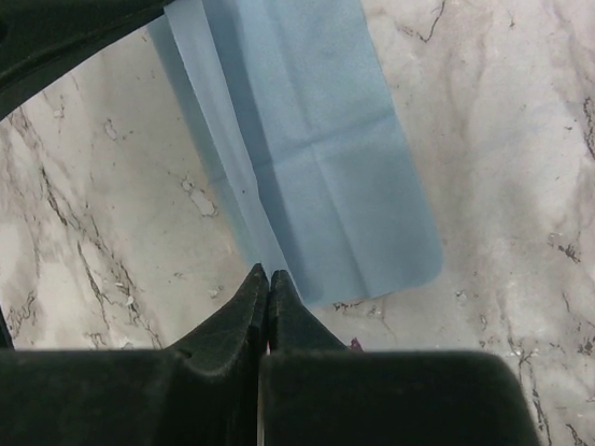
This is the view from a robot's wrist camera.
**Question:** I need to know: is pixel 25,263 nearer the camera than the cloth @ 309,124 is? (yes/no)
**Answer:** no

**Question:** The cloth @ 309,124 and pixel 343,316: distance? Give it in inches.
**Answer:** 3.0 in

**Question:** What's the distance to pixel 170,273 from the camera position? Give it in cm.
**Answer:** 19.5 cm

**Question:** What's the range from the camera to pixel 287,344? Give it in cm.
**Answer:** 8.1 cm

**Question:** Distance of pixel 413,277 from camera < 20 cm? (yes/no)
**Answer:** yes

